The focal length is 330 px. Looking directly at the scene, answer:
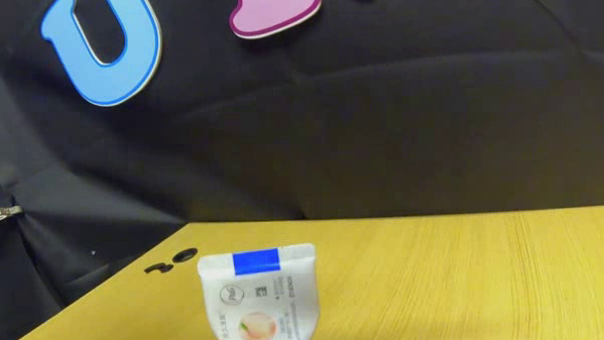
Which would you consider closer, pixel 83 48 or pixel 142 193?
pixel 83 48

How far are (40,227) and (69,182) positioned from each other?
0.718ft

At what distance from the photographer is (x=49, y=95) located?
0.587 metres

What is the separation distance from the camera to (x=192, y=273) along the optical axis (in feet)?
1.589

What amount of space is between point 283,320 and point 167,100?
0.463 metres

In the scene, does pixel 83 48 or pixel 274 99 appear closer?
pixel 274 99

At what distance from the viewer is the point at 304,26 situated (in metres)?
0.345

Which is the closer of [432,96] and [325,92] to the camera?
[432,96]

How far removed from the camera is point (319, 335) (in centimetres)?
26.8

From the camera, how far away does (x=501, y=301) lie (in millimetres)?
233

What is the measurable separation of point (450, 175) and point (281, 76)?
0.251 m

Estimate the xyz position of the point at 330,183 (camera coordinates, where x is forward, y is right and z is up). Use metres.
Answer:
(0.466, 0.041, -0.021)

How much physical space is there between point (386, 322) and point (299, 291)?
200 mm

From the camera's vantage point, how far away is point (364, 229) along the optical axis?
1.499ft

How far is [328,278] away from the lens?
1.186ft

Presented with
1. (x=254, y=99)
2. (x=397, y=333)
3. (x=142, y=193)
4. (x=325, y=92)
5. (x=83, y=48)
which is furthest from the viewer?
(x=142, y=193)

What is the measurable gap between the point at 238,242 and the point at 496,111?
1.494 ft

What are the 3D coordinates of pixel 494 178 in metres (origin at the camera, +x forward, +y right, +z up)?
(0.356, 0.243, -0.003)

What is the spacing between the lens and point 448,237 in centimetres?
37.1

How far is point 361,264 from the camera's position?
1.217 ft

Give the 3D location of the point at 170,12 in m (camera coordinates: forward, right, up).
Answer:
(0.384, -0.172, 0.261)

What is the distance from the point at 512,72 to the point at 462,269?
0.246 metres

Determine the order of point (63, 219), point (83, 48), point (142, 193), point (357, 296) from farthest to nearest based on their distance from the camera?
point (63, 219)
point (142, 193)
point (83, 48)
point (357, 296)
